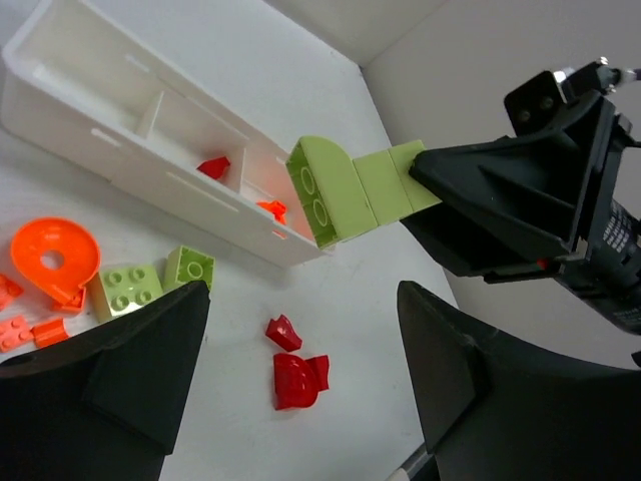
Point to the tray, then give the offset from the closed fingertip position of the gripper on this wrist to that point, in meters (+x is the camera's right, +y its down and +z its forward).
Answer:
(70, 105), offset (-0.145, -0.100, 0.083)

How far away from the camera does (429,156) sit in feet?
0.595

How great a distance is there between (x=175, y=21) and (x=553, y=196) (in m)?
0.439

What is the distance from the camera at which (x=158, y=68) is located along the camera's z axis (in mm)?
309

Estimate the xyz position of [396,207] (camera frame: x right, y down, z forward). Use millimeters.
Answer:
(33, -17, 178)

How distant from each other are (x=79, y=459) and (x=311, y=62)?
0.706 m

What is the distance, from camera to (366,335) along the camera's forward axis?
476 millimetres

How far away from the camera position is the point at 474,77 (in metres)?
0.758

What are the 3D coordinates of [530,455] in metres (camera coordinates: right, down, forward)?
(0.034, 0.034, 0.063)

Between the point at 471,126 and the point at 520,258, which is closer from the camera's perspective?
the point at 520,258

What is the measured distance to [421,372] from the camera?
0.119m

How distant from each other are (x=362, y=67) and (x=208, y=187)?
2.393ft

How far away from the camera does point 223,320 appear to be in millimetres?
330

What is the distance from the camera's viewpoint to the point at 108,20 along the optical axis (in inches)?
11.02

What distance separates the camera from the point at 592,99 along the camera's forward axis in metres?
0.208

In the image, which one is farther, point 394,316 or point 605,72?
point 394,316

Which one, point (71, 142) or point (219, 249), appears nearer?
point (71, 142)

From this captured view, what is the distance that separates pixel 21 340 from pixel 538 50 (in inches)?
32.70
